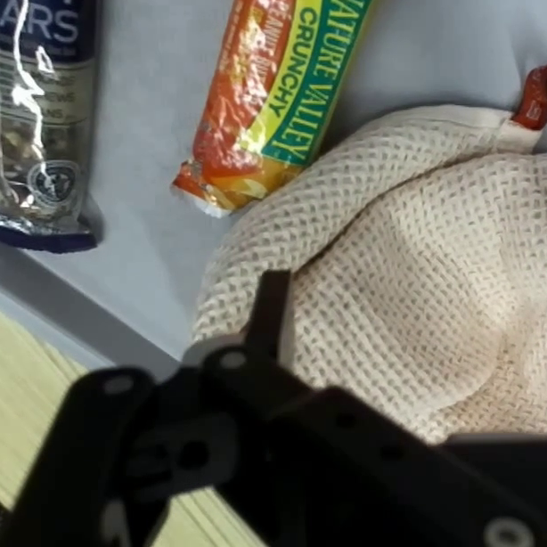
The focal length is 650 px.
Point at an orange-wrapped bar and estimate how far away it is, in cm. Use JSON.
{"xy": [297, 56], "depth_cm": 20.3}
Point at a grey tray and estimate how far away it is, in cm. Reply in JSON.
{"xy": [466, 4], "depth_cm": 21.6}
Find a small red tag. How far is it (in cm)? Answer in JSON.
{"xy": [543, 92], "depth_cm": 22.4}
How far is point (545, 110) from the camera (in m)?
0.230
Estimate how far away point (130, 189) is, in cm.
25.8
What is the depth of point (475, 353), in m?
0.253
